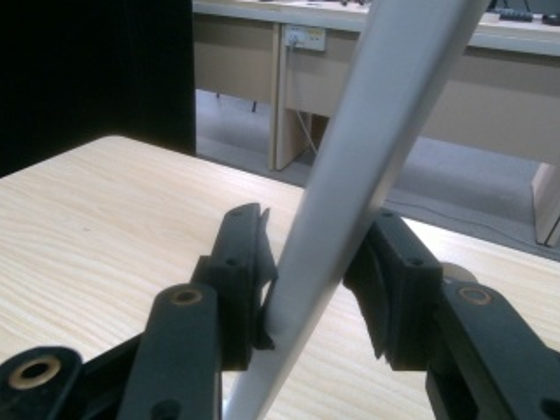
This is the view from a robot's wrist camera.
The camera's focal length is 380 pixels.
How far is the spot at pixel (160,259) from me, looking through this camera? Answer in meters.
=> 0.375 meters
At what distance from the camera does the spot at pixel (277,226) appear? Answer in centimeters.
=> 43.2 centimeters
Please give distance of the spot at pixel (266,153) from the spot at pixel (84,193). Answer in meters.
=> 1.663 meters
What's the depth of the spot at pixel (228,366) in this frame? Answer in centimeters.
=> 8.1 centimeters
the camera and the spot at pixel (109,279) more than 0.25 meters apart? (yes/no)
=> yes
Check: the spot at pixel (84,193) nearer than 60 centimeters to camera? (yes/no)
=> yes
